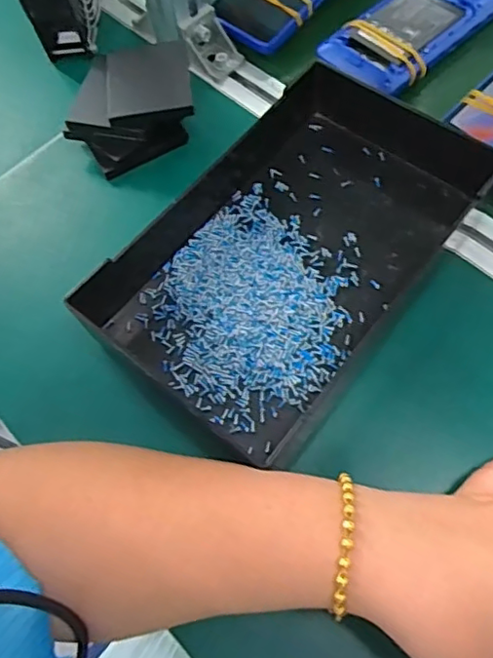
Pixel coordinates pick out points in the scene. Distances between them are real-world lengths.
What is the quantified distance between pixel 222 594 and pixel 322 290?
20.0cm

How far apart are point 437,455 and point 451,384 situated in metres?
0.045

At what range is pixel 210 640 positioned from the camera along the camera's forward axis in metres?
0.317

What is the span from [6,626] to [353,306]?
25.9cm

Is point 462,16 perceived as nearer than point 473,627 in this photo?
No

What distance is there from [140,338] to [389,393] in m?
0.167

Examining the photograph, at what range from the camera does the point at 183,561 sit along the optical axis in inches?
10.88

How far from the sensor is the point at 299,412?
36.8cm

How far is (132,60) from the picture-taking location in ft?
1.501

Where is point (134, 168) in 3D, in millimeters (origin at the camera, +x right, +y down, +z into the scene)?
(-90, -129, 469)

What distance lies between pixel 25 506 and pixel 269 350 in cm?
16.7

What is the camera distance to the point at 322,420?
0.367 meters

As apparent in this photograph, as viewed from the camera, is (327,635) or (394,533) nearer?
(394,533)

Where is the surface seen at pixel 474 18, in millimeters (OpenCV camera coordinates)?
(197, -268, 489)

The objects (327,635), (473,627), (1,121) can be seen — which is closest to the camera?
(473,627)

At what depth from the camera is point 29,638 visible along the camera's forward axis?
276mm

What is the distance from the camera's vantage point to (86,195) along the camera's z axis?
0.464 metres

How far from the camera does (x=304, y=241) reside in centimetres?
41.9

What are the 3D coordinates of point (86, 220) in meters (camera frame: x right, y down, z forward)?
(-0.125, -0.085, 0.460)

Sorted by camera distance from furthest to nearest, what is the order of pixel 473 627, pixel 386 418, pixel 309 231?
pixel 309 231, pixel 386 418, pixel 473 627

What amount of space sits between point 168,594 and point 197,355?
148mm

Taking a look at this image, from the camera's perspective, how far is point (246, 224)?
1.402ft

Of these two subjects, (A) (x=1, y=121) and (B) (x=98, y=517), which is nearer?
(B) (x=98, y=517)
